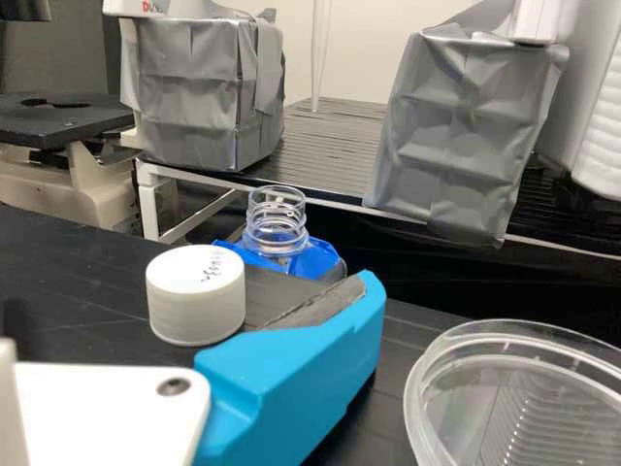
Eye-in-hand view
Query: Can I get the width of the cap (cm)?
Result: Roughly 3.9 cm.
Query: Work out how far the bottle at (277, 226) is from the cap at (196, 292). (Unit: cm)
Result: Roughly 10.0 cm.
